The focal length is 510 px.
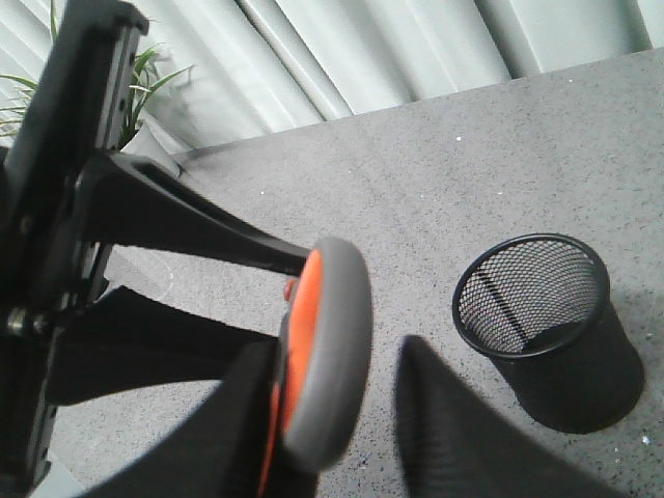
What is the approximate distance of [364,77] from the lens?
29.50 inches

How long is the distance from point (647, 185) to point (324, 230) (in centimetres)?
35.6

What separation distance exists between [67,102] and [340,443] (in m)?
0.122

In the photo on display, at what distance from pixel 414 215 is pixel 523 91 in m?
0.201

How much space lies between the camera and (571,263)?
312 millimetres

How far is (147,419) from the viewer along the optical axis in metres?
0.591

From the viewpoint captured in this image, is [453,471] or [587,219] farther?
[587,219]

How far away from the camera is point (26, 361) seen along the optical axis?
14.8 centimetres

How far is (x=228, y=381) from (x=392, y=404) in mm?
31

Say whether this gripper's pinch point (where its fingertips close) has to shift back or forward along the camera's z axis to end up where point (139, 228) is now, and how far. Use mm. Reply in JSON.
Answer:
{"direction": "forward", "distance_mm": 28}

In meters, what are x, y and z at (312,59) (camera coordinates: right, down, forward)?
(-0.036, -0.275, 0.786)

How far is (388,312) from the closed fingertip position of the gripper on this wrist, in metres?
0.373

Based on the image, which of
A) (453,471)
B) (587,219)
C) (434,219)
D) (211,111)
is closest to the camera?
(453,471)

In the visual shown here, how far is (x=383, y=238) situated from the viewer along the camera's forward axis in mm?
568

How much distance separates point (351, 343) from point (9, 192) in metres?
0.111

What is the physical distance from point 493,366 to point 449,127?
350 mm

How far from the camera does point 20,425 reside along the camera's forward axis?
15.5 cm

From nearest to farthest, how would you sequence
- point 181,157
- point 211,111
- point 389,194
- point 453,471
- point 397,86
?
point 453,471, point 389,194, point 397,86, point 211,111, point 181,157

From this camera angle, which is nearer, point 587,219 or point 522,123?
point 587,219

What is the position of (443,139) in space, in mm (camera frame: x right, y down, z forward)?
(133, -122, 629)

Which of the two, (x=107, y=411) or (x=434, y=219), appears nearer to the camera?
(x=434, y=219)

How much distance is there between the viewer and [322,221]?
66.6 centimetres

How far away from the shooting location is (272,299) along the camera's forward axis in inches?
24.07

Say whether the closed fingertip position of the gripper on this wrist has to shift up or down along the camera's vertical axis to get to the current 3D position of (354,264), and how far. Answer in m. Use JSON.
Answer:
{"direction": "up", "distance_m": 0.026}

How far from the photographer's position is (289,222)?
71.3 centimetres

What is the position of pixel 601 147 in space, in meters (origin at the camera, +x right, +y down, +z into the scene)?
(0.244, -0.083, 0.471)

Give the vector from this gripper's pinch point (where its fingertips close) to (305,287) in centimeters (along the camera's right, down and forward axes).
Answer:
(-0.7, -2.1, -0.9)
